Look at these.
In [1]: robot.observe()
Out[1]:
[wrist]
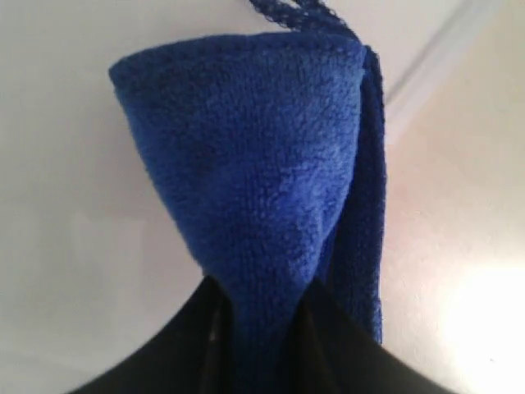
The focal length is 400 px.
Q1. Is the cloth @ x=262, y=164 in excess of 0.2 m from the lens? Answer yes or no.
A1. no

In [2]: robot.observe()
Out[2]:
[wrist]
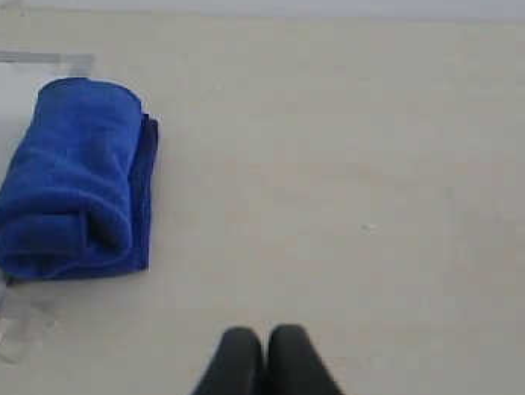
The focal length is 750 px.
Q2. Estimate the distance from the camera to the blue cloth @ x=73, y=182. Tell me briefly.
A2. It's about 0.386 m away.

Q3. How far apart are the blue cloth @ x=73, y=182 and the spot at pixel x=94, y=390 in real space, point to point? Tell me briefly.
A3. Close to 0.108 m.

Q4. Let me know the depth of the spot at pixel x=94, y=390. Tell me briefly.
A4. Roughly 0.335 m from the viewpoint.

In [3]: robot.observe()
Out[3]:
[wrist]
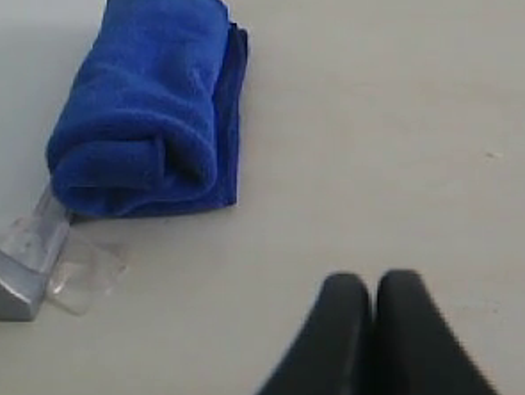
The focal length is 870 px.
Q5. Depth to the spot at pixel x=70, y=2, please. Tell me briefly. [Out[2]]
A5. The depth is 0.646 m.

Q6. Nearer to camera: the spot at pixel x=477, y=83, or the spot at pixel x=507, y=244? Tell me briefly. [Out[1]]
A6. The spot at pixel x=477, y=83.

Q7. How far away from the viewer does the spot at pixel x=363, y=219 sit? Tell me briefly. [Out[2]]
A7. It's roughly 0.434 m from the lens.

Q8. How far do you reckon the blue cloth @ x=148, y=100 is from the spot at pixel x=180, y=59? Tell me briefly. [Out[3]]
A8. They're about 0.043 m apart.

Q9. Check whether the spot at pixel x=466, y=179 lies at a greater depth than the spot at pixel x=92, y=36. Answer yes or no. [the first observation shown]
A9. yes

